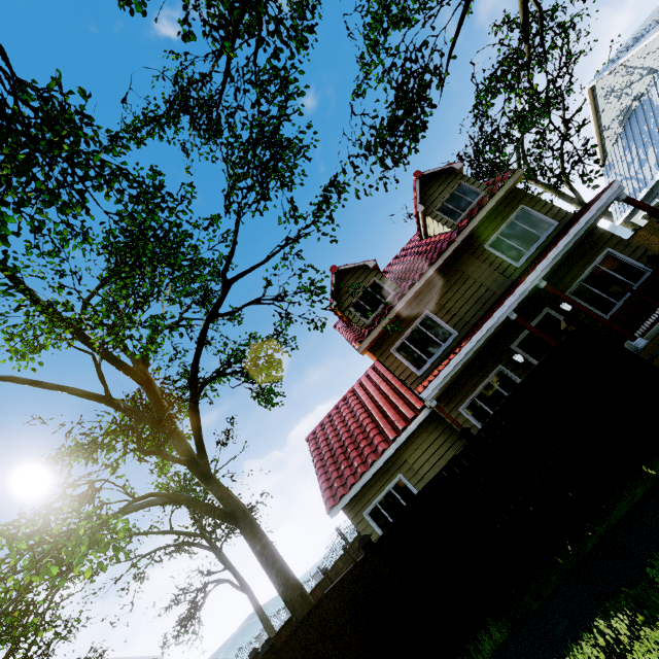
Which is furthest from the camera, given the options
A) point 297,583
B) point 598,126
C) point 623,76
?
point 598,126

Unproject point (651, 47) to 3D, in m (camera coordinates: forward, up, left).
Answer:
(16.73, 14.30, -16.34)

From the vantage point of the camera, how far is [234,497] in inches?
421

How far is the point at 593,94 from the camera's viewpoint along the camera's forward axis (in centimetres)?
2033

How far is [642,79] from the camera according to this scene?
59.2 feet

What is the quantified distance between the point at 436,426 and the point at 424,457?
3.74ft

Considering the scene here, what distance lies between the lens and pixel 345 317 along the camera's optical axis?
1407 centimetres

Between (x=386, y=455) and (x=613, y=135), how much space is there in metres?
25.7

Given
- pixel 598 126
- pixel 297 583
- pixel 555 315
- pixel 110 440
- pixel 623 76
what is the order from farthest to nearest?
pixel 598 126 > pixel 623 76 > pixel 110 440 > pixel 555 315 > pixel 297 583

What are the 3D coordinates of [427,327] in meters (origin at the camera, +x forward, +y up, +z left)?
(11.80, 0.06, -3.52)

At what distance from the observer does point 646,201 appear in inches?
790

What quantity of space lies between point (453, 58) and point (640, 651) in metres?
10.2

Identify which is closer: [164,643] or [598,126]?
[164,643]

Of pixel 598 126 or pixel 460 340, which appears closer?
pixel 460 340

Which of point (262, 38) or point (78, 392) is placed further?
point (78, 392)

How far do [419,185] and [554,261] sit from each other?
6.29 m

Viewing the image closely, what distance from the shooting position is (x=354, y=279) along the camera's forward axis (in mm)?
13195

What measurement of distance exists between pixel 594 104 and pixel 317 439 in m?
26.4

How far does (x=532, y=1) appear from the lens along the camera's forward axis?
8656mm

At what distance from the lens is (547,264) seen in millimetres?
9086

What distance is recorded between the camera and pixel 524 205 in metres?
11.7

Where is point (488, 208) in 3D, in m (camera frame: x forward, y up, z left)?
(11.61, 4.26, -5.61)

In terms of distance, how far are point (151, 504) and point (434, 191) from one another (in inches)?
596
